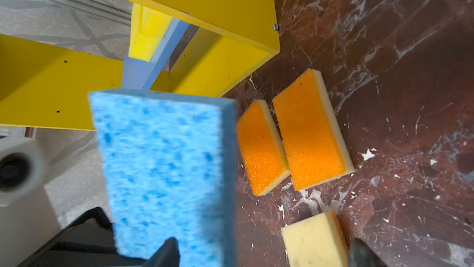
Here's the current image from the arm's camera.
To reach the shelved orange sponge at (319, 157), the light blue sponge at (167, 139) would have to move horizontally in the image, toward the right.
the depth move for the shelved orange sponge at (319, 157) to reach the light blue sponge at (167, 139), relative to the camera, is closer
